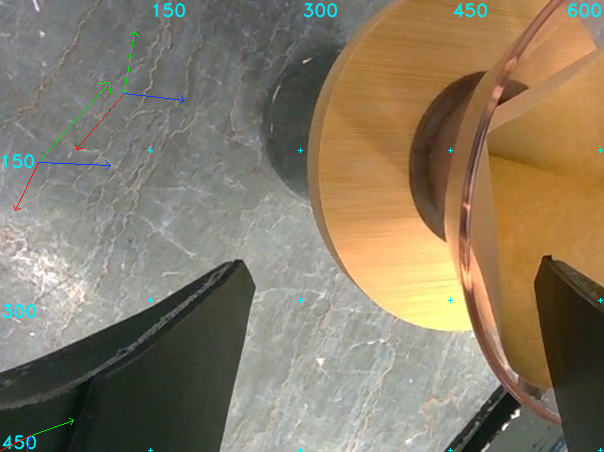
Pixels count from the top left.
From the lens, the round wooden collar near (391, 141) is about 17.5 centimetres away.
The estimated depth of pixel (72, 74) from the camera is 27.7 centimetres.
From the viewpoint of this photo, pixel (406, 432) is 38.2 centimetres away.
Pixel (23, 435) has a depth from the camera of 6.6 centimetres.
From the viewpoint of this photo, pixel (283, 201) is 32.0 centimetres away.
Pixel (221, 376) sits 13.1 centimetres from the camera.
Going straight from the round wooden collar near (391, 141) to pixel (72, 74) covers 17.0 centimetres.
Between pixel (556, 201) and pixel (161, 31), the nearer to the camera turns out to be pixel (556, 201).
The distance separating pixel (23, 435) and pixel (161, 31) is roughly 24.8 centimetres.
